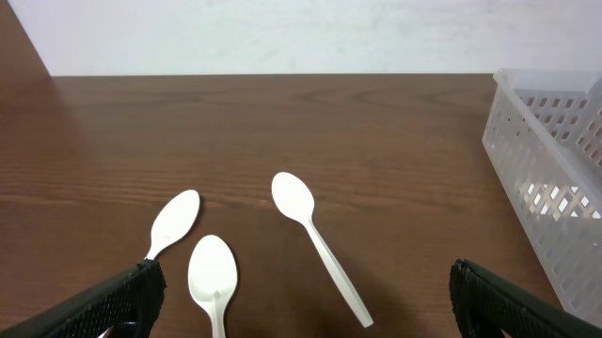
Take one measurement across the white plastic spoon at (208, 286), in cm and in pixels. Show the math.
Physical size ≈ 3.7 cm
Edge pixels: (188, 286), (235, 286)
Size in pixels = 235 - 188 = 47 px
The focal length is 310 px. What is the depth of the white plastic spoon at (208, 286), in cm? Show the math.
Depth = focal length * physical size / size in pixels = 310 * 3.7 / 47 = 24.4 cm
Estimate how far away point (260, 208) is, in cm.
30.8
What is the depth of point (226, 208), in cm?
30.9
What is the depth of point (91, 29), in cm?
54.2
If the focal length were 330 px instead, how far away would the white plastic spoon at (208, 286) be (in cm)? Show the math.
Depth = focal length * physical size / size in pixels = 330 * 3.7 / 47 = 26.0 cm
